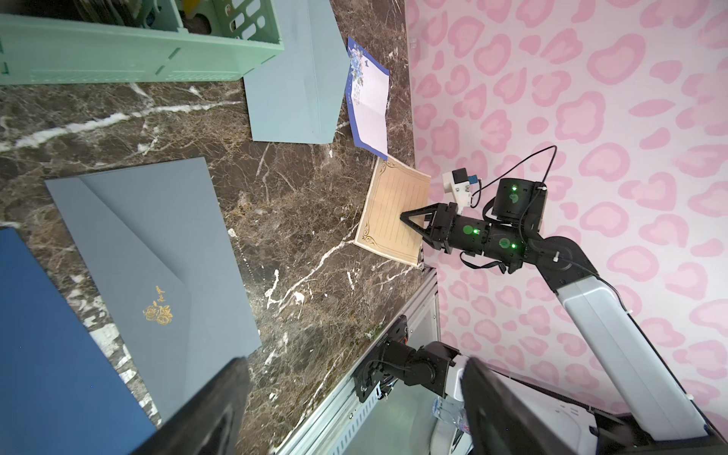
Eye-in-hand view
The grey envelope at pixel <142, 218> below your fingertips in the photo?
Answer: No.
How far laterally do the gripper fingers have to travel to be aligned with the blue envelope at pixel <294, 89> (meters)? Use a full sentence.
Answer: The off-center distance of the blue envelope at pixel <294, 89> from the gripper centerline is 0.079 m to the left.
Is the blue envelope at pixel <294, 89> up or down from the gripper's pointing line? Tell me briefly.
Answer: It's up in the gripper's frame.
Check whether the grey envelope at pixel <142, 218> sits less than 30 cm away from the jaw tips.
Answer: Yes.
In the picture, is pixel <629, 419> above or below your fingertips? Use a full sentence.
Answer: In the picture, pixel <629, 419> is below the fingertips.
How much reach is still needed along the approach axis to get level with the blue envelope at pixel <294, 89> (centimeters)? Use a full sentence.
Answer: In the pointing direction, the distance still to close between the jaws and the blue envelope at pixel <294, 89> is 31.0 cm.
